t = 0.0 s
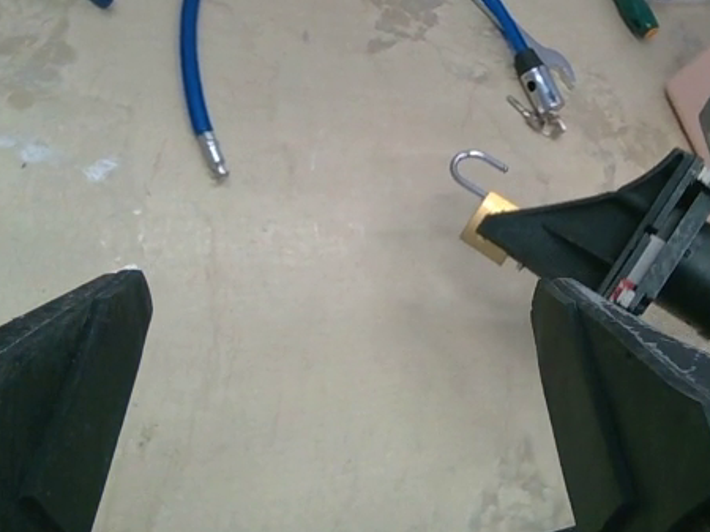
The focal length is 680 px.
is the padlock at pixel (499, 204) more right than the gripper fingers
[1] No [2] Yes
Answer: [2]
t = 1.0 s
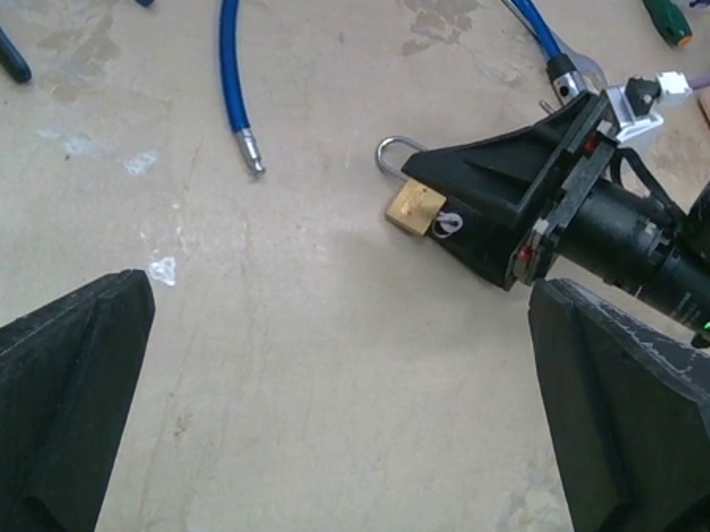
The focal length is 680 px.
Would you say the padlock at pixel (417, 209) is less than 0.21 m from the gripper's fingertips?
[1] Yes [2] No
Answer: [2]
